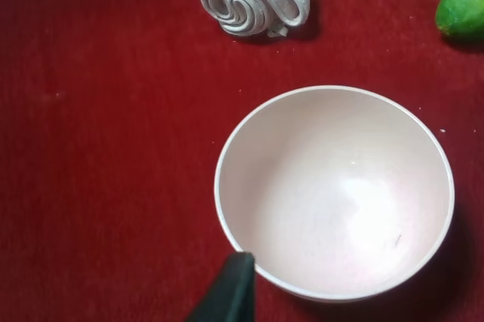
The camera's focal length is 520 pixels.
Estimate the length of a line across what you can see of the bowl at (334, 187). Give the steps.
Real size ≈ 14.4 cm
Edge pixels: (253, 110), (415, 272)
Size in pixels = sqrt((415 - 253)^2 + (272 - 110)^2) = 229 px
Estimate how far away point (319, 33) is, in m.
0.47
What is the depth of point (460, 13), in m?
0.42
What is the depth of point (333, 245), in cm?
34.7
